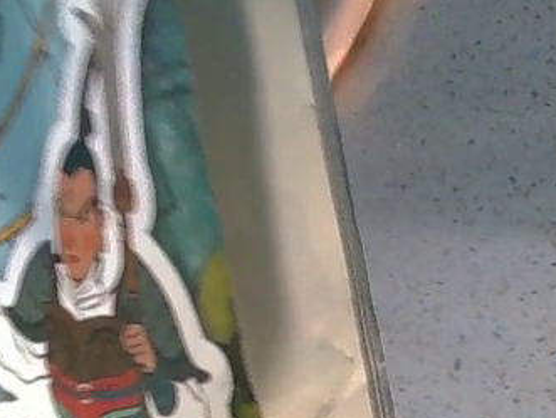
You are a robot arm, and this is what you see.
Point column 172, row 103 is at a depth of 10.0 cm.
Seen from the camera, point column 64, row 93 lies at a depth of 11.4 cm.
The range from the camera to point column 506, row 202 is 28.8 cm.
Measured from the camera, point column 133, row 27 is 10.4 cm away.
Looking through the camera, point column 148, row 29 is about 10.2 cm away.
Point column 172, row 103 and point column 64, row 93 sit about 2.4 cm from each other.
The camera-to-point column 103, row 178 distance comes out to 10.8 cm.
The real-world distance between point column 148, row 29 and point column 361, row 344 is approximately 5.8 cm.
